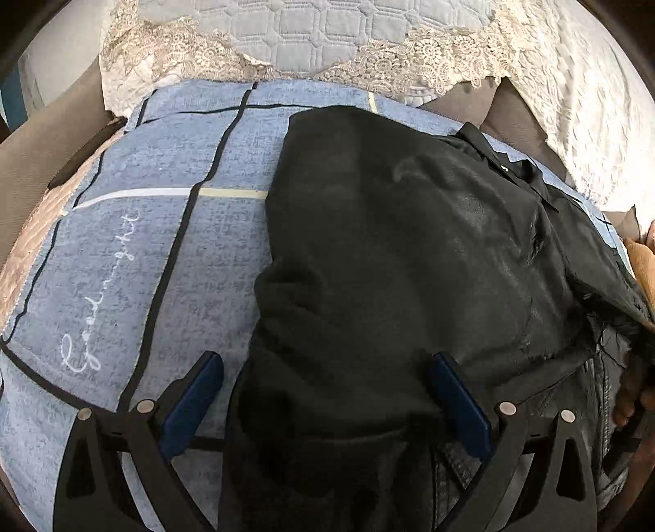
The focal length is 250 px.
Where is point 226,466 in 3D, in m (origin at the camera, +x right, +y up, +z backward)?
(-0.040, -0.077, -0.076)

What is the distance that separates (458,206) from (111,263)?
0.228 meters

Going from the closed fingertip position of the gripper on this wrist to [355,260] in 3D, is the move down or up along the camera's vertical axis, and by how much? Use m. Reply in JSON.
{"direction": "up", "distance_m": 0.043}

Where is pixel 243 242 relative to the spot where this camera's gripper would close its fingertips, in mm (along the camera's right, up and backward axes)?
(-48, 57, -15)

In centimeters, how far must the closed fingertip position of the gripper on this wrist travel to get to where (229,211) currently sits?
10.4

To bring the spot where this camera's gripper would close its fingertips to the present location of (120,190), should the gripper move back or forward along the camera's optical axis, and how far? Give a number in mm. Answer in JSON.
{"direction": "forward", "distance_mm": 24}

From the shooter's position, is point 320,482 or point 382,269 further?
point 382,269

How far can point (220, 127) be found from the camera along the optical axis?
20.7 cm

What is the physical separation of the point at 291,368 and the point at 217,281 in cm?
6.7

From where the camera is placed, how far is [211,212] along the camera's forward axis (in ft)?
0.504

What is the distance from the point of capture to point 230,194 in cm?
16.3

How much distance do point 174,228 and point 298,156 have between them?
0.094 metres

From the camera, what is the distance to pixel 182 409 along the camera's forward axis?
6.7 centimetres

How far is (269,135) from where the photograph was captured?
0.206m

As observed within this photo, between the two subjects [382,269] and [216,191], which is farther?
[216,191]

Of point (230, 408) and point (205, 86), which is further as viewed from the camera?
point (205, 86)

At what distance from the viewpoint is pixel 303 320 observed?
0.103 metres

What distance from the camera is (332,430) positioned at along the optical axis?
0.086 meters

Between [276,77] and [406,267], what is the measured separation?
1.087 feet

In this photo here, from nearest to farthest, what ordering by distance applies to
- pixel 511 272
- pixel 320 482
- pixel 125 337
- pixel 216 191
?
pixel 320 482, pixel 125 337, pixel 511 272, pixel 216 191

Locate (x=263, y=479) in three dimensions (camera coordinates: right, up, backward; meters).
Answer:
(-0.024, -0.081, -0.075)

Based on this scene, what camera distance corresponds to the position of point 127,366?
0.096 m

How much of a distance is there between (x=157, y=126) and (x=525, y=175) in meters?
0.510

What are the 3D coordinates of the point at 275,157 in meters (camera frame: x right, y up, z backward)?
(-0.040, 0.101, -0.190)

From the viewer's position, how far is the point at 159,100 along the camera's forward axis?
0.226 metres

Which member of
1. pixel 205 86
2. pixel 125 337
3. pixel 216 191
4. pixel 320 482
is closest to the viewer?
pixel 320 482

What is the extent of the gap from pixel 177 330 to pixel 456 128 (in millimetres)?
415
